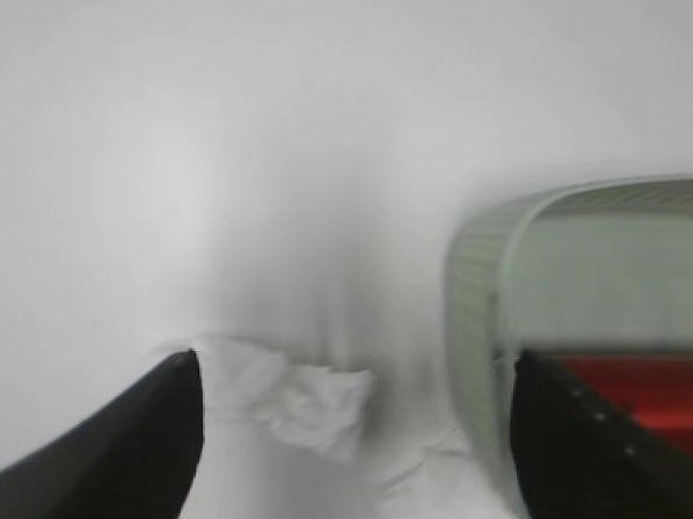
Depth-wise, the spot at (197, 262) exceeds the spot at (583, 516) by 17 cm.
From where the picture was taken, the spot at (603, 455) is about 8 cm away.
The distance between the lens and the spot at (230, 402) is 26 cm.
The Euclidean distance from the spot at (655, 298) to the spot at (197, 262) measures 22 cm.
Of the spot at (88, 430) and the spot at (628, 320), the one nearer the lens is the spot at (88, 430).
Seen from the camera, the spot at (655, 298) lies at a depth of 28 cm.
